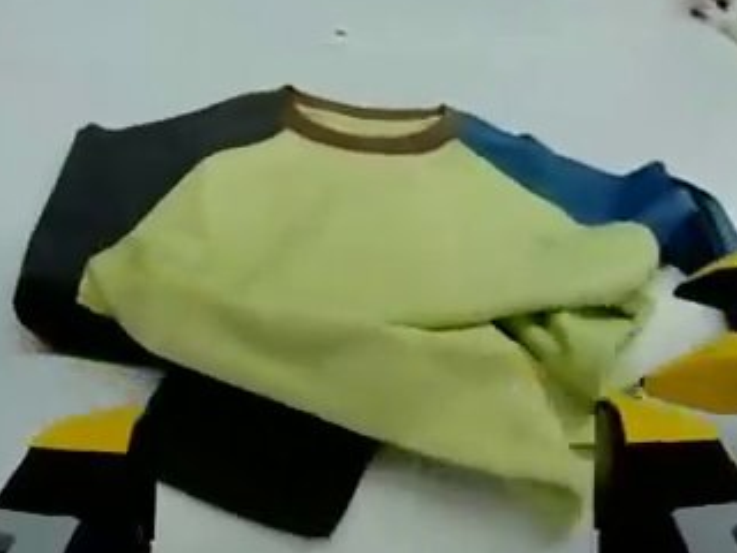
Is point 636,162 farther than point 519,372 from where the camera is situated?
Yes

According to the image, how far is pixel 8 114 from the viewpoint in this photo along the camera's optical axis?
0.274 meters

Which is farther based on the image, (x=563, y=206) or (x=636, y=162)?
(x=636, y=162)

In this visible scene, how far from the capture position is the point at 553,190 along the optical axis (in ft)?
1.033

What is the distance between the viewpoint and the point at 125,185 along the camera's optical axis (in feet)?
0.814

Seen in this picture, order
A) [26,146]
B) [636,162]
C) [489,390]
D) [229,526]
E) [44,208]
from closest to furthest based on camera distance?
[229,526] → [489,390] → [44,208] → [26,146] → [636,162]

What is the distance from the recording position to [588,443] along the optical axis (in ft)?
0.642

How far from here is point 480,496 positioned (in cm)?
18.6

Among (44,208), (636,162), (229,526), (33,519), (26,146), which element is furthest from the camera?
(636,162)

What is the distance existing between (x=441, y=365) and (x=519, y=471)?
0.051 meters

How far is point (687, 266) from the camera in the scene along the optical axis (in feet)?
0.948

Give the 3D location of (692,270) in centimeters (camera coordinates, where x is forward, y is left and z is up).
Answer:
(28.8, -22.5, -0.5)

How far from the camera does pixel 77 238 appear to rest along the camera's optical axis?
0.209m

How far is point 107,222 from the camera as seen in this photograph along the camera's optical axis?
8.93 inches

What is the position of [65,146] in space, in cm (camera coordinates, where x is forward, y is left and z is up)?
(26.6, 19.8, 7.7)

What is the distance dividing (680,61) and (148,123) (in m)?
0.778

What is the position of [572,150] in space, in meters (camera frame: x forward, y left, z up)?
(0.362, -0.166, 0.096)

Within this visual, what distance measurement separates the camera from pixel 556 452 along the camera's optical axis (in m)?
0.169

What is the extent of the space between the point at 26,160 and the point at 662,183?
17.35 inches

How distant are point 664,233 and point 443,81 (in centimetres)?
22.6

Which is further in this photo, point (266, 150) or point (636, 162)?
point (636, 162)

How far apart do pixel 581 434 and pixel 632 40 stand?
2.236 ft

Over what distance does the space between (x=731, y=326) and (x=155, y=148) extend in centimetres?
39.6
